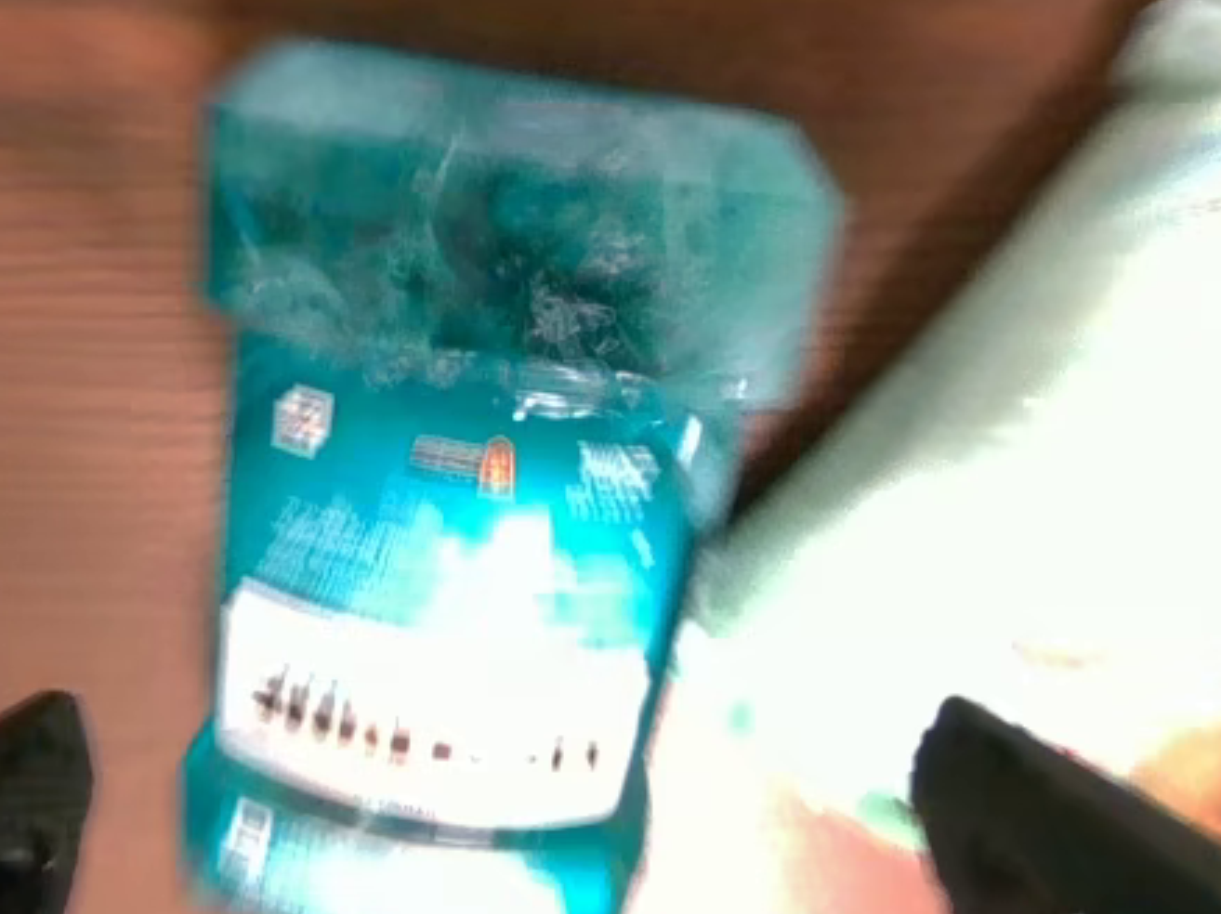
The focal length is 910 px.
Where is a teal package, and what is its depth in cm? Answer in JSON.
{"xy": [461, 508], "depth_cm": 11.1}
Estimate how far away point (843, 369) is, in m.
0.140
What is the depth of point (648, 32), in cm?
12.5
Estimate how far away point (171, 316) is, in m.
0.141
